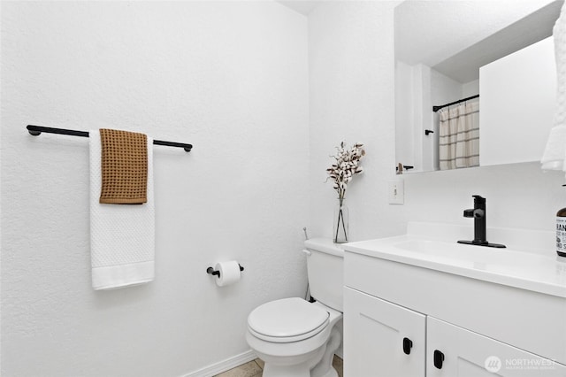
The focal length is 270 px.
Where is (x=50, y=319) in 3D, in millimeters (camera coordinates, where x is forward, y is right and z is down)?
(1160, -1006, 565)

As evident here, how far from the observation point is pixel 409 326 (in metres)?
0.85

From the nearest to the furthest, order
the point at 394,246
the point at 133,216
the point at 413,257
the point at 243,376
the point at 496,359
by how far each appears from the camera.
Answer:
the point at 496,359, the point at 413,257, the point at 394,246, the point at 133,216, the point at 243,376

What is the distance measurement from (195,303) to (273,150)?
1060mm

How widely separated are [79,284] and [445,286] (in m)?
1.47

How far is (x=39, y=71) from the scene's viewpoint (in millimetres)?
1157

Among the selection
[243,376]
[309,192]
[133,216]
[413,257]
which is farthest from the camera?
[309,192]

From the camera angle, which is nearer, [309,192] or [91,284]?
[91,284]

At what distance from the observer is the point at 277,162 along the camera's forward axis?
186cm

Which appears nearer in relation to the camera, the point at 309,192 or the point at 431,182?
the point at 431,182

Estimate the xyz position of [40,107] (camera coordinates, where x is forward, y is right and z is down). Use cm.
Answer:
(116, -105, -35)

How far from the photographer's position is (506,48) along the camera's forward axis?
98 cm

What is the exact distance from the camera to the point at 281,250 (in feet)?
6.10

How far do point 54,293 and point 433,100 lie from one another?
189 centimetres

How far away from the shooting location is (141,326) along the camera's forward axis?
136cm

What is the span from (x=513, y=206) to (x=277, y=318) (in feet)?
3.74

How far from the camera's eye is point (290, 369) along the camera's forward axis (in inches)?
52.7

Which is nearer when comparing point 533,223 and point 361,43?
point 533,223

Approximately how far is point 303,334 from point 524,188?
3.50 ft

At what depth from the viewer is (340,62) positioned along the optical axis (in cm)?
173

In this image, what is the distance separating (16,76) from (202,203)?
96 cm

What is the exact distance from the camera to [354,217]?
1640 mm

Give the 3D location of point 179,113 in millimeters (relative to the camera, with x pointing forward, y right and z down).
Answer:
(1496, -576, -417)
